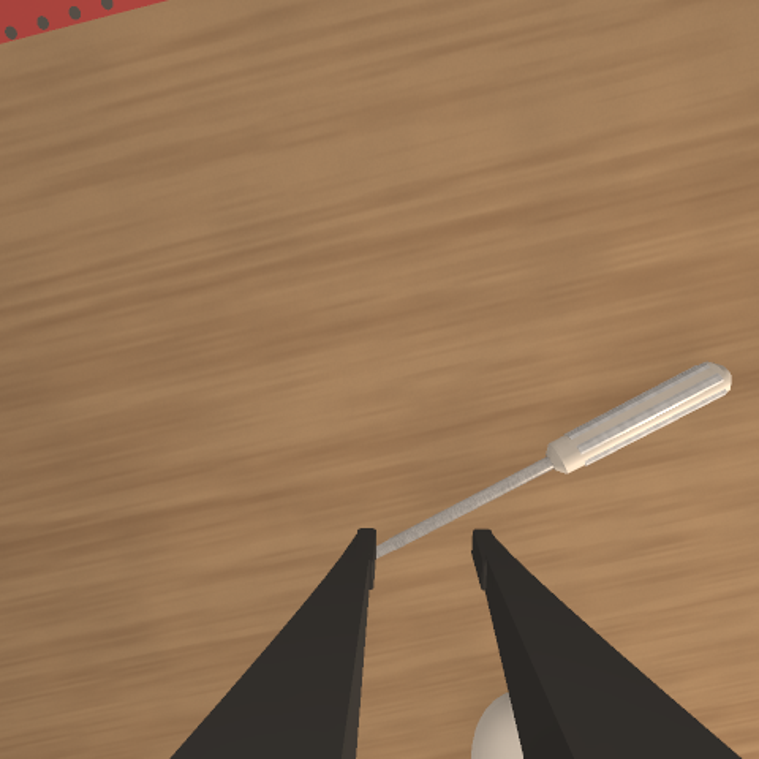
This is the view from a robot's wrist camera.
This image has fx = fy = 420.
(1) Give the depth of the screwdriver at <593, 440> relative to the camera.
Solution: 5.8 in
(2) Give the depth of pixel <631, 385> relative to the camera.
Solution: 6.2 in
(3) Give the depth of pixel <158, 675> relative to the camera.
Solution: 7.2 in
